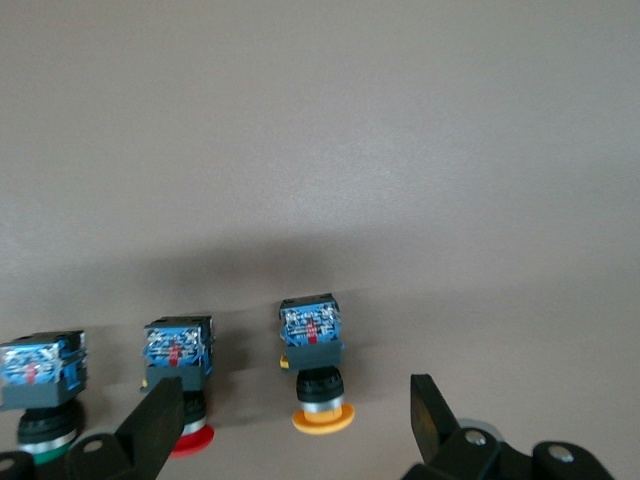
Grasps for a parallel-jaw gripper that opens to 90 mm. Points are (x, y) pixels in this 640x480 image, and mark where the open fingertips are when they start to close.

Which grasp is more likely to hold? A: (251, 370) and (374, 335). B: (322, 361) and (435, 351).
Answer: A

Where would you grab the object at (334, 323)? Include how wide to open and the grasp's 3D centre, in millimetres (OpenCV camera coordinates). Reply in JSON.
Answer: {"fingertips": [[266, 363], [357, 350]], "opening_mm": 60, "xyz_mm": [-7, 76, 255]}

